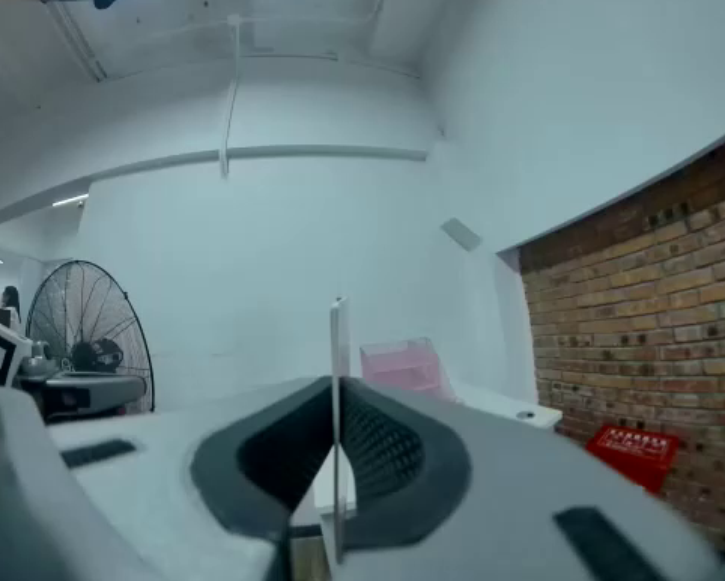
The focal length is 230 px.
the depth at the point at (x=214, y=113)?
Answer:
~95 cm.
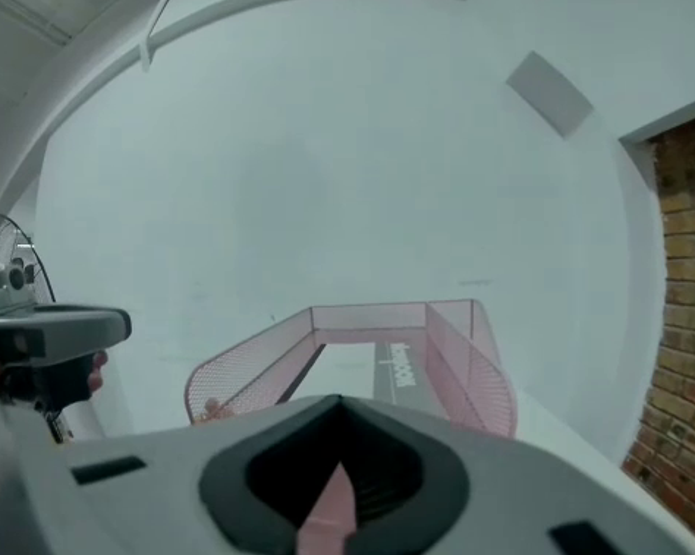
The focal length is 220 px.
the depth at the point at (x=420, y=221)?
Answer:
~45 cm.
